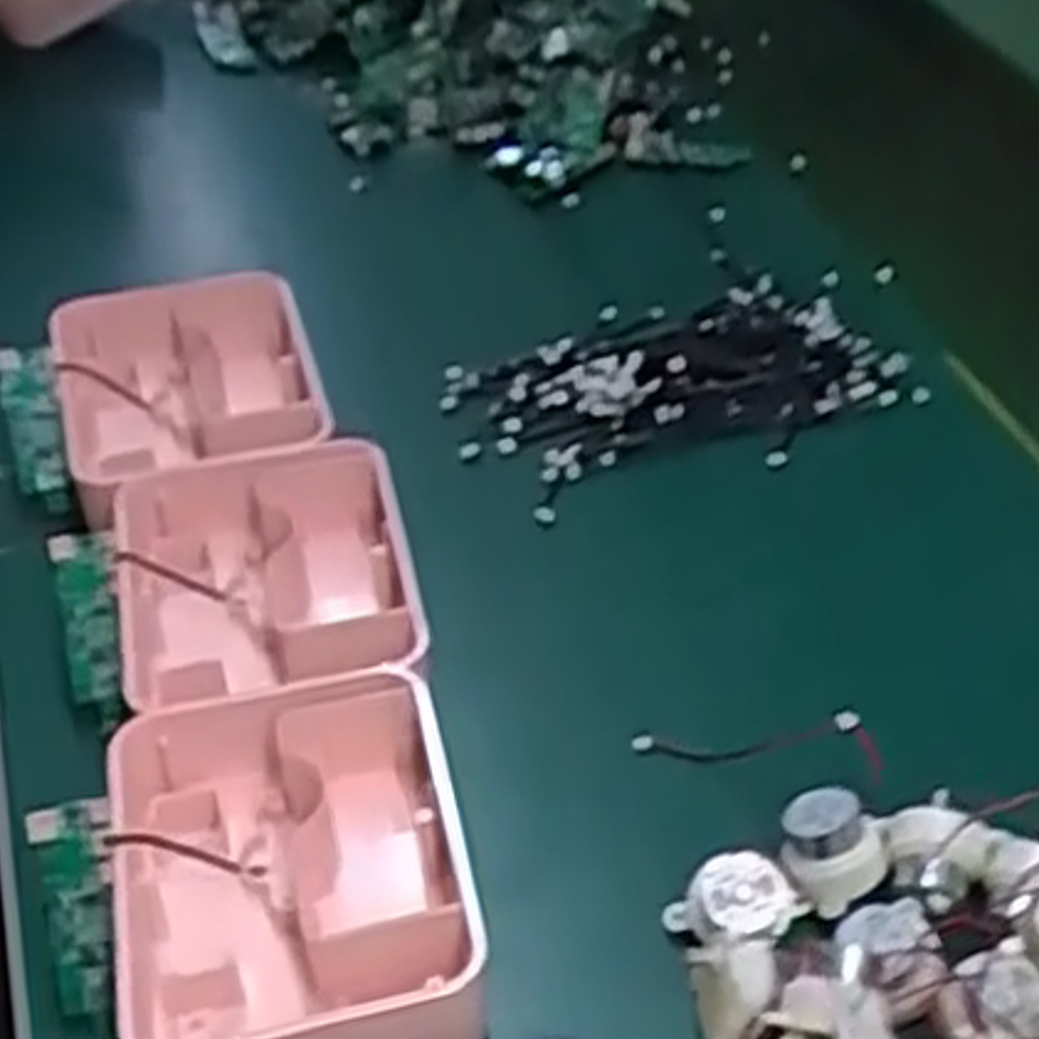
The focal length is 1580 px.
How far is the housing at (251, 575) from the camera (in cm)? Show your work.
Edges: (115, 595), (407, 544)
True span ≈ 11.0 cm
Span in pixels = √((407 − 115)² + (595 − 544)²) = 296 px
Distance = focal length × true span / span in pixels = 1580 × 11.0 / 296 = 58.7 cm
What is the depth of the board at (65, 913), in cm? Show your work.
Edges: (67, 801), (72, 1025)
True span ≈ 6.8 cm
Span in pixels = √((72 − 67)² + (1025 − 801)²) = 224 px
Distance = focal length × true span / span in pixels = 1580 × 6.8 / 224 = 48.0 cm
